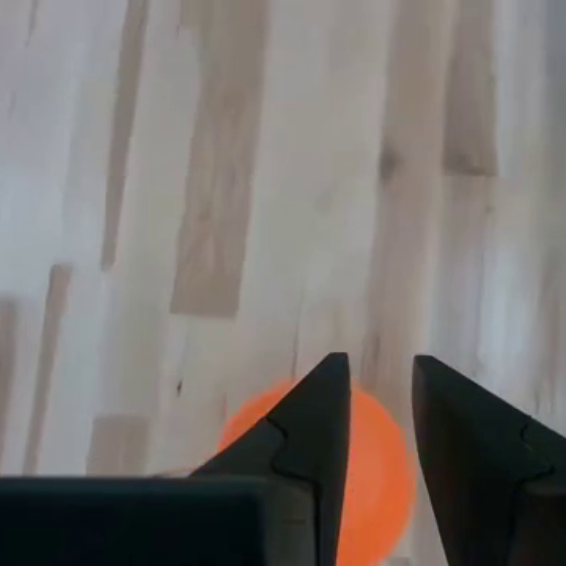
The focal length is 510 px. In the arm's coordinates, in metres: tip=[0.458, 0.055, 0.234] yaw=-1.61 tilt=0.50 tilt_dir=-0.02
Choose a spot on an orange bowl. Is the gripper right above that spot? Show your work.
Orange bowl: at (381, 478)
Spot straight below the gripper: (353, 367)
Offset right in the image ≈ 0.018 m
Offset up in the image ≈ -0.072 m
Image right, in the arm's axes = (cos(yaw), sin(yaw)) = (cos(-1.61), sin(-1.61)) = (-0.039, -0.999)
Image up, in the arm's axes = (-sin(yaw), cos(yaw)) = (0.999, -0.039)
Move = offset right × image right + offset up × image up = 0.018 × (-0.039, -0.999) + (-0.072) × (0.999, -0.039) = (-0.073, -0.015) m
Target = tip + move = (0.458, 0.055) + (-0.073, -0.015) = (0.385, 0.040) m
Distance to move = √((-0.073)² + (-0.015)²) = 0.075 m
Lined up (within 0.02 m)? 0.075 ≥ 0.02, so no
